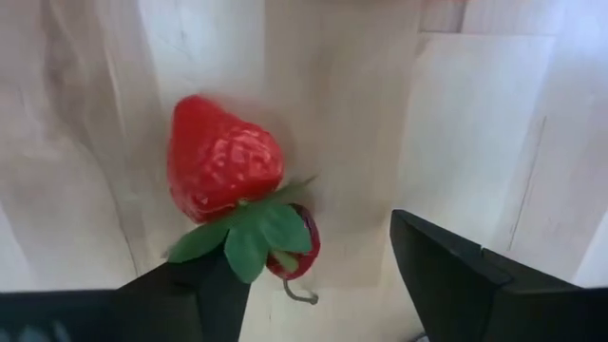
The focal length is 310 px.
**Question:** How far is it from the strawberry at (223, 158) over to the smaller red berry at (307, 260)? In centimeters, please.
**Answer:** around 4.3 cm

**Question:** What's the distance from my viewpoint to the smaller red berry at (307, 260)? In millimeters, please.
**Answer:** around 99 mm

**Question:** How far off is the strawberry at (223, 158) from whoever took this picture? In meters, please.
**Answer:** around 0.081 m

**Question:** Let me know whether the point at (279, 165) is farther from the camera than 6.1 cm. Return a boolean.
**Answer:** true

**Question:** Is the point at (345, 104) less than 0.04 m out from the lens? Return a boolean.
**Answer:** false

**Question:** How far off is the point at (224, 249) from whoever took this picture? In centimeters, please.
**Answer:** around 7.5 cm

